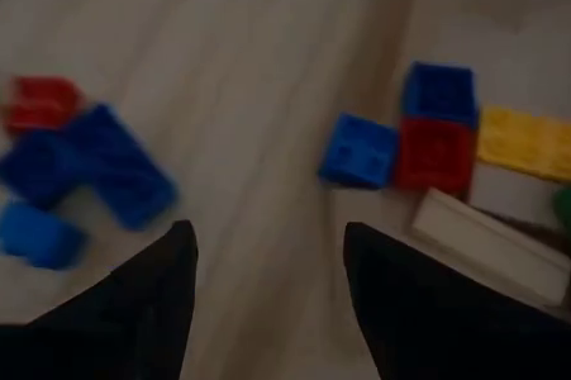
To pan the camera from the yellow brick at (546,143) toward the red brick at (436,150), which way should it not turn, left or right?
(A) right
(B) left
(A) right
If a crop box centered on the red brick at (436,150) were slid until it was centered on the yellow brick at (546,143), would it slide left or right?
(A) left
(B) right
(B) right
